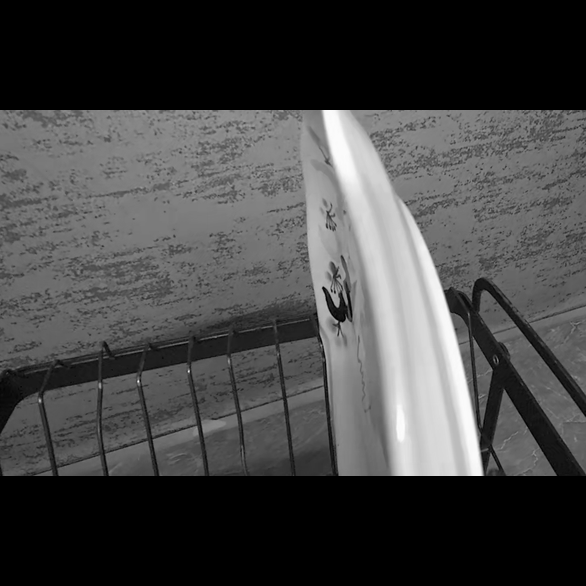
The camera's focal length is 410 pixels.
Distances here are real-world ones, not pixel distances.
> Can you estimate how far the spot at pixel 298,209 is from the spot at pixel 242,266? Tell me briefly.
Roughly 0.079 m in a straight line.
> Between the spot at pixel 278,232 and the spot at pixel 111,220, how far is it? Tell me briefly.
Roughly 0.141 m in a straight line.
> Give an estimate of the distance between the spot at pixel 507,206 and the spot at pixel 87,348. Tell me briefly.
approx 0.475 m
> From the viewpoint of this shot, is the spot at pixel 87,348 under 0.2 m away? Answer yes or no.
No
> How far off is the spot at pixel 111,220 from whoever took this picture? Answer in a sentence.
The spot at pixel 111,220 sits about 0.382 m away.
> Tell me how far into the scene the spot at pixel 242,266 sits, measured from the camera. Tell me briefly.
Roughly 0.428 m.
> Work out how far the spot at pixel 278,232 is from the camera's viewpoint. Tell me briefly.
Roughly 0.413 m from the viewpoint.
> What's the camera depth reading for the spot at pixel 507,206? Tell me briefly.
Looks like 0.445 m.
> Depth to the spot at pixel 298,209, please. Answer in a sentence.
The spot at pixel 298,209 sits about 0.403 m away.
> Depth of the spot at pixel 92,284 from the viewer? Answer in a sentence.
The spot at pixel 92,284 sits about 0.415 m away.
